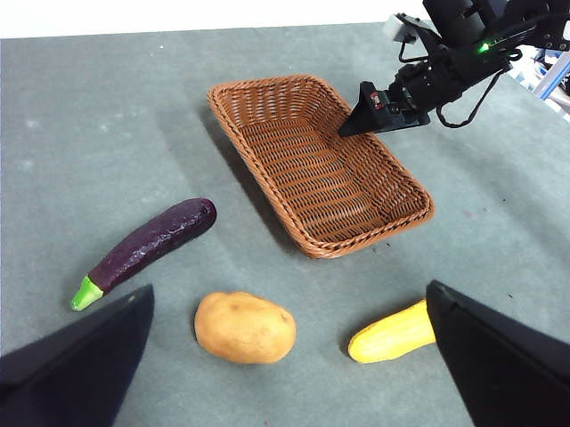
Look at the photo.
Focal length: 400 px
**If the brown potato stays put and the yellow corn cob is nudged so they touch, which way is the yellow corn cob nudged, left or right, as the camera sees it?**
left

**With a barrier placed midway between the brown potato and the yellow corn cob, which side of it in the image, left or right, would the arm reach to grab the yellow corn cob?**
right

**If this image were rotated 180 degrees, which side of the gripper would the purple eggplant be on, right or left?**
right

**Scanning the camera image from right to left, does the purple eggplant show up earlier than the gripper?**
no

